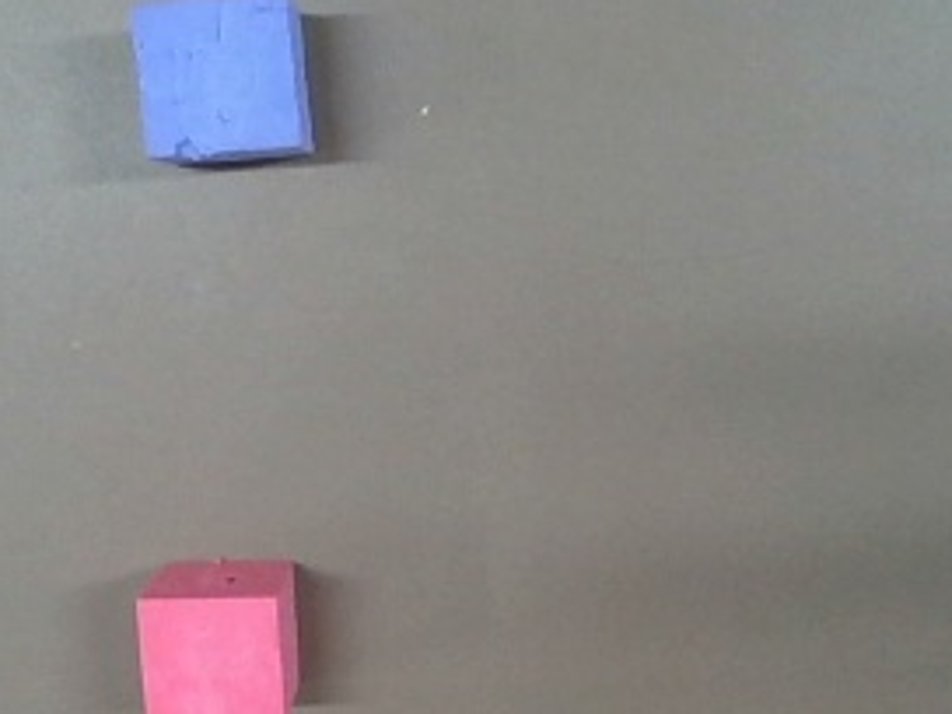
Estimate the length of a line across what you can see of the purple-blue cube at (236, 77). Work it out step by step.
Physical span ≈ 6.3 cm
Opposite edges: (141, 86), (302, 71)
Apparent span = √((302 − 141)² + (86 − 71)²) = 162 px
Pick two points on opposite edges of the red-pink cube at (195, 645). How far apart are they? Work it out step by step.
Physical span ≈ 6.5 cm
Opposite edges: (141, 645), (295, 645)
Apparent span = 295 − 141 = 154 px
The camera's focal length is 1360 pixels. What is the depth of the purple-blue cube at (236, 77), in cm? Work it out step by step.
Distance from the camera = focal length × physical span / apparent span = 1360 × 6.3 / 162 = 52.9 cm
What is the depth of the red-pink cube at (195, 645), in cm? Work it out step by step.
Distance from the camera = focal length × physical span / apparent span = 1360 × 6.5 / 154 = 57.4 cm
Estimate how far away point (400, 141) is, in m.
0.583
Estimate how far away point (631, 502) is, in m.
0.614
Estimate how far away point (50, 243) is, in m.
0.597
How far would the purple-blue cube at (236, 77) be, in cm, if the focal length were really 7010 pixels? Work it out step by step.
Distance from the camera = focal length × physical span / apparent span = 7010 × 6.3 / 162 = 272.6 cm
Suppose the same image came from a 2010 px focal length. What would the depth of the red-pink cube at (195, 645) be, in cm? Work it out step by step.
Distance from the camera = focal length × physical span / apparent span = 2010 × 6.5 / 154 = 84.8 cm
